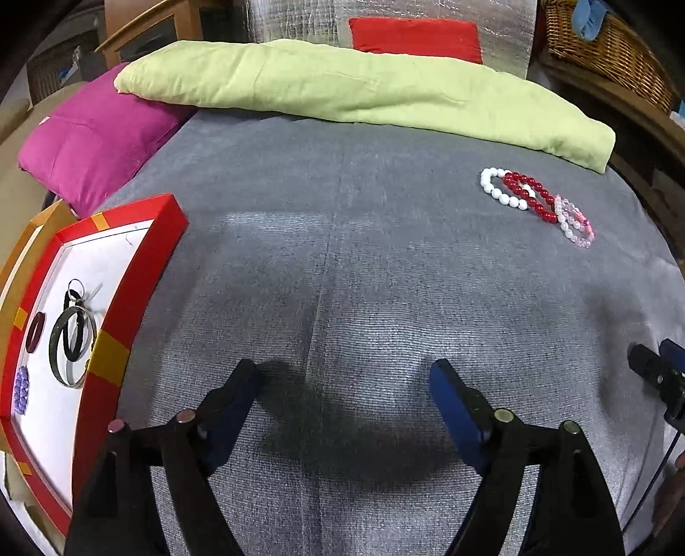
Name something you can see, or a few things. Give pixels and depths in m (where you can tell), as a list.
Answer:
- red-rimmed white tray [141, 273]: 0.131 m
- purple bead bracelet [20, 391]
- wicker basket [607, 46]
- magenta cushion [94, 145]
- dark ring [35, 331]
- light green pillow [364, 89]: 0.259 m

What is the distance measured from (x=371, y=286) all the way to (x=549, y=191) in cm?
24.8

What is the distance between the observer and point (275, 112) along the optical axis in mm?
312

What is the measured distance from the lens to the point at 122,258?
16.3 cm

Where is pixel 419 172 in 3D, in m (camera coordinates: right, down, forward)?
(0.071, -0.110, 0.214)

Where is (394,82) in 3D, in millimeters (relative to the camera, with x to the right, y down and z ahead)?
(67, -273, 253)

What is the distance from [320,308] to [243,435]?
75mm

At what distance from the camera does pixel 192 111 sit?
0.32m

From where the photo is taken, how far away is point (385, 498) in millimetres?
83

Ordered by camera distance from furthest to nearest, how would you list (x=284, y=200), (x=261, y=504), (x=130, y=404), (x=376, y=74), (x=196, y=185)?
(x=376, y=74), (x=196, y=185), (x=284, y=200), (x=130, y=404), (x=261, y=504)

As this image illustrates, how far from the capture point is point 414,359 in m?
0.12

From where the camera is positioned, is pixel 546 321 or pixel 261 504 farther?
pixel 546 321

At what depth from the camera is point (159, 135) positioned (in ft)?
0.96

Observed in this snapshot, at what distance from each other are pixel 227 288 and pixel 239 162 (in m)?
0.17

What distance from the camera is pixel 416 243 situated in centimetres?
16.2

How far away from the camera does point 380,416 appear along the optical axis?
10.4 centimetres

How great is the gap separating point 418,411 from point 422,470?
27mm
